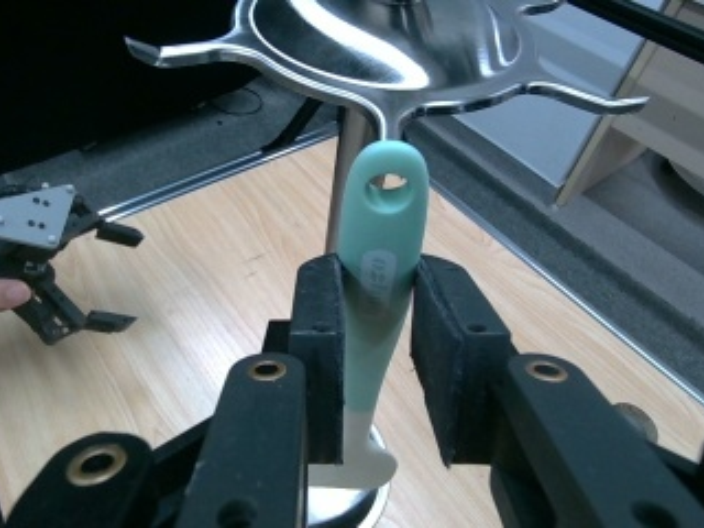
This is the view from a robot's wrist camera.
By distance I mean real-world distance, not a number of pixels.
Distance from the spot at <676, 273> to the spot at <485, 344>?
1.728 m
Work out how far the spot at <485, 344> is from the camera's viewpoint.
0.074 m
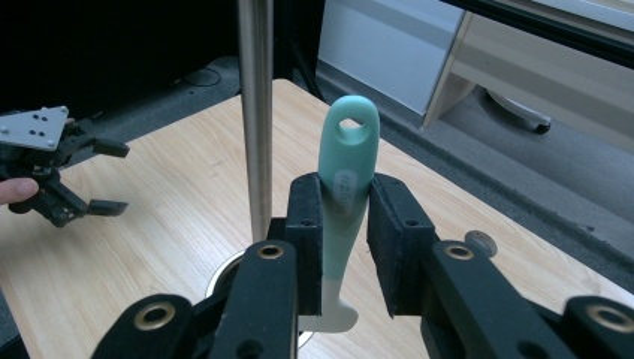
Distance from the spot at <486, 201> to the spot at <189, 29>?
1.605 m
Work out how far the spot at <486, 201> is from the camera's viewpoint.
1.384 m
